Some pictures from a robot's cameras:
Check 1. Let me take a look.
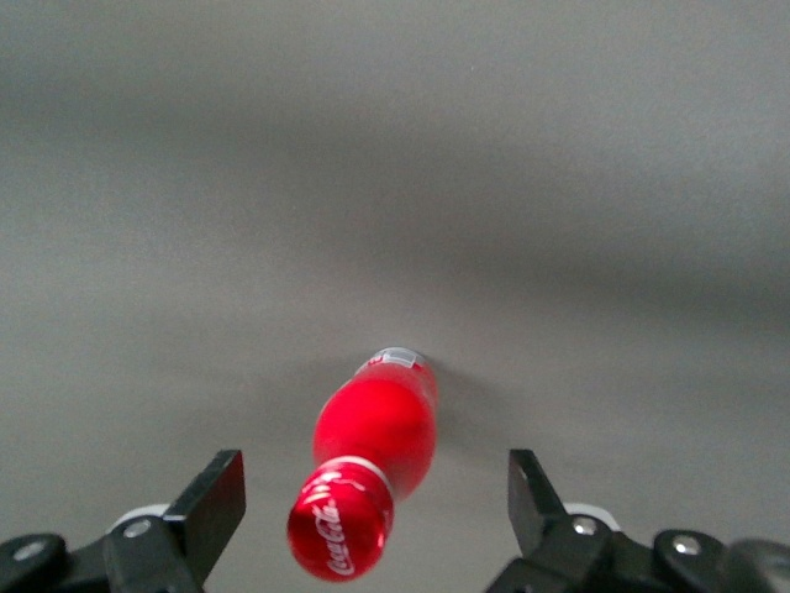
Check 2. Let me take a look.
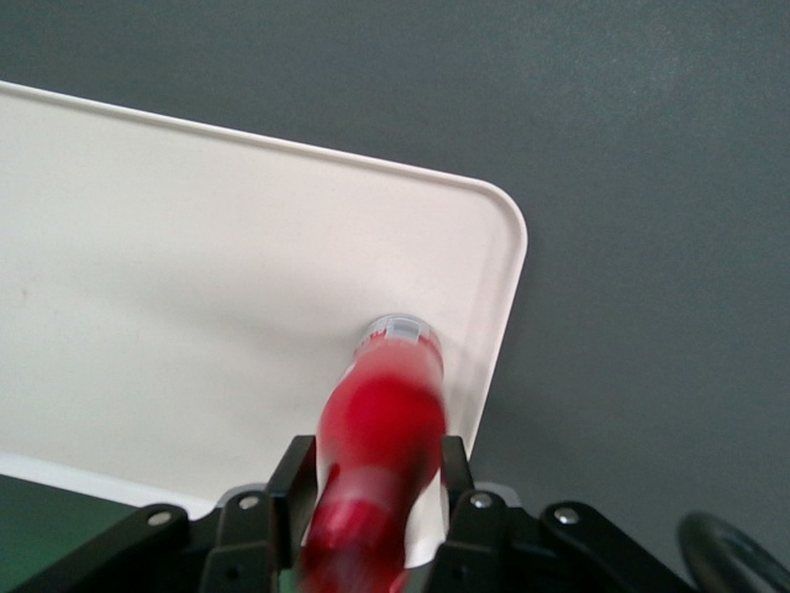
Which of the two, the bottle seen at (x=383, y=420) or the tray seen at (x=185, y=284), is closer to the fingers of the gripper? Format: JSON {"result": "bottle"}
